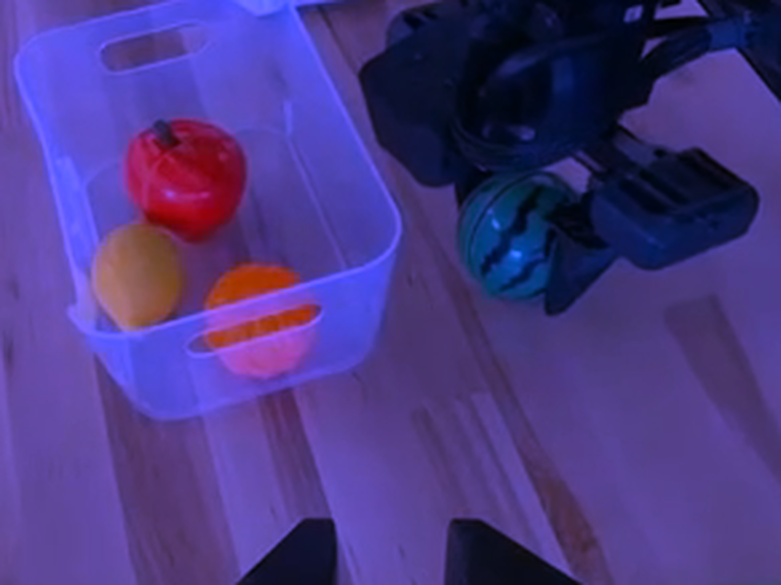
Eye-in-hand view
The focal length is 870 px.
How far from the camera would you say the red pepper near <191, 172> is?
16.0 in
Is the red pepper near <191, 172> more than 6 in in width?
No
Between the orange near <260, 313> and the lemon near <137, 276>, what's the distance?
3.0 in
